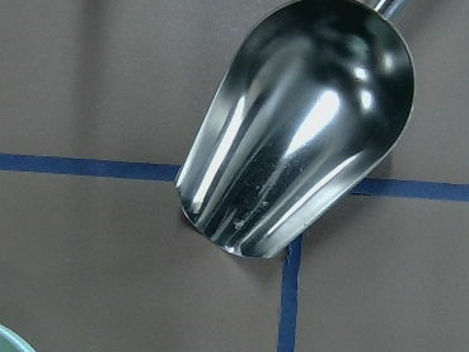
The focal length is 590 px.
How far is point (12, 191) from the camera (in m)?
0.355
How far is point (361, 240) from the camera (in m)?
0.343
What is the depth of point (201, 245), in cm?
34.8
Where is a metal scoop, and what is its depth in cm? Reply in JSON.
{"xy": [310, 107], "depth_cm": 32.2}
